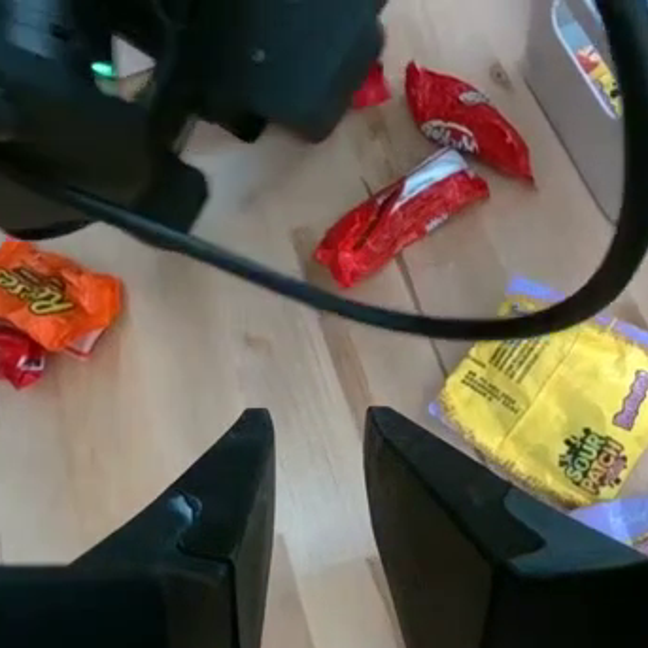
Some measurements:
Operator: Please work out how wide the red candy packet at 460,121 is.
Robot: 2.8 centimeters
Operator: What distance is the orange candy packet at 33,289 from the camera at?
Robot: 29.7 centimeters
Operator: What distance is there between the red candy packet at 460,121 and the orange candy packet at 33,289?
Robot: 21.6 centimeters
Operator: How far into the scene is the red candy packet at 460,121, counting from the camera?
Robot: 28.3 centimeters
